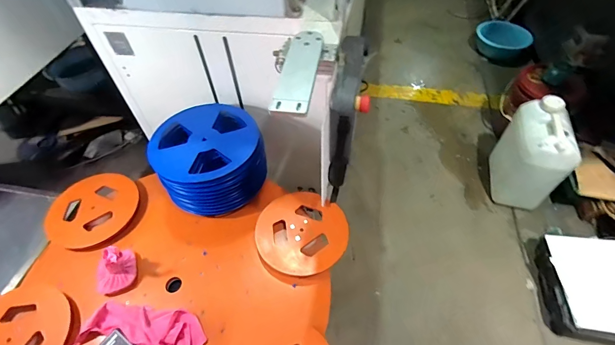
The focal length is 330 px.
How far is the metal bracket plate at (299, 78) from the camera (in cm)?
64.3
